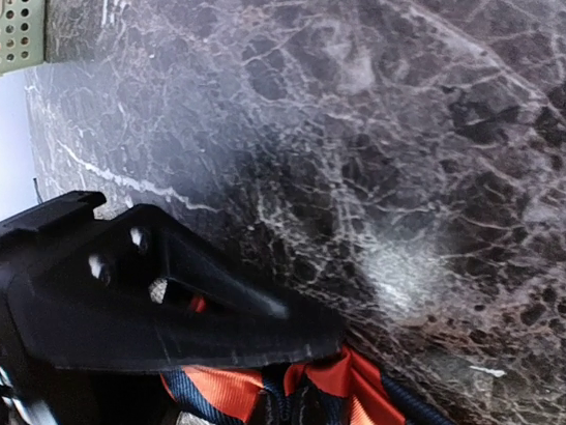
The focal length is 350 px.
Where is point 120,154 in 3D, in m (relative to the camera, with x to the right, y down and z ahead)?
(-0.089, -0.032, 0.179)

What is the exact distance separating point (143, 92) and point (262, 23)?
7.9 centimetres

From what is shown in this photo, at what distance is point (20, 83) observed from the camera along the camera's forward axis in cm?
46.9

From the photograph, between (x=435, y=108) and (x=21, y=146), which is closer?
(x=435, y=108)

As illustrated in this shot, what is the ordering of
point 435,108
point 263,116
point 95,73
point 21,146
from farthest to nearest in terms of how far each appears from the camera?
point 21,146 > point 95,73 > point 263,116 > point 435,108

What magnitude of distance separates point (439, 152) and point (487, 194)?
13 millimetres

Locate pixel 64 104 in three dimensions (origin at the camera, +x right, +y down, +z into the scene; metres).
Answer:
(-0.185, -0.093, 0.253)

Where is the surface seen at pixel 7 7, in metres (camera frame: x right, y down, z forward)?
(-0.258, -0.196, 0.226)

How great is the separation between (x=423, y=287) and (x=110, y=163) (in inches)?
7.45

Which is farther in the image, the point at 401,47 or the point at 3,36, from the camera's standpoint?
the point at 3,36

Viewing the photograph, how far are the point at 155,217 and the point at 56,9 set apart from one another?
0.26m

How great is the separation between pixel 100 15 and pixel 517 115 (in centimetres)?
20.3

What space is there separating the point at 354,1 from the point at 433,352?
0.08m

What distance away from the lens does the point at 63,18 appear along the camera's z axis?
215 millimetres

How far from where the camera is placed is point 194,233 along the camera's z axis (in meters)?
0.11

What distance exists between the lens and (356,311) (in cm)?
9.1

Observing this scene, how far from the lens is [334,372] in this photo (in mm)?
89

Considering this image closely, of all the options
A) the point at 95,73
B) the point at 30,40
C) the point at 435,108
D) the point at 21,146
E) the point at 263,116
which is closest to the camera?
the point at 435,108

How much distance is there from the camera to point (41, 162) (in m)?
0.43

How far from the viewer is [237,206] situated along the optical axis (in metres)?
0.12

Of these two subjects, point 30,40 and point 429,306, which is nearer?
point 429,306

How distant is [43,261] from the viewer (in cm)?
7.0

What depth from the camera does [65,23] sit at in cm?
21.3
